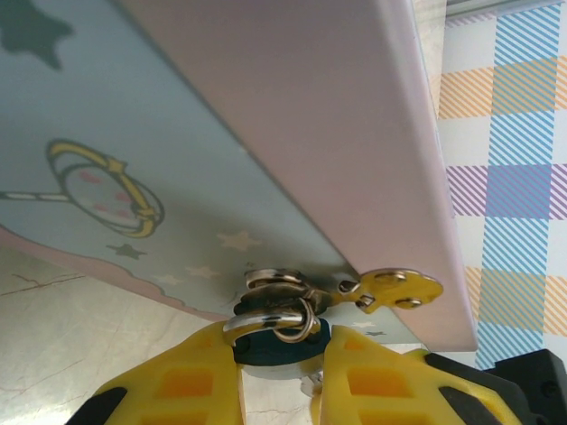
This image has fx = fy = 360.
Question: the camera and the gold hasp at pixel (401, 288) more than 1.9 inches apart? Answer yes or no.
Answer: yes

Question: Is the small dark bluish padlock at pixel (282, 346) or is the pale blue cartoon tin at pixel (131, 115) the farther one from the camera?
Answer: the small dark bluish padlock

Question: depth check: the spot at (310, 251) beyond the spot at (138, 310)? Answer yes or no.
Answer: no

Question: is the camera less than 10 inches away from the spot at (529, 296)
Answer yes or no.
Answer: no

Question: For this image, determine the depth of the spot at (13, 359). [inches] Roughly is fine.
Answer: 4 inches

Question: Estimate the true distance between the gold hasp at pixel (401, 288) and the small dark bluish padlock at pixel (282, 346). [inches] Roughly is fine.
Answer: 1 inch

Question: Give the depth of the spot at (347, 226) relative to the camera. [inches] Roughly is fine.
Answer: 2 inches

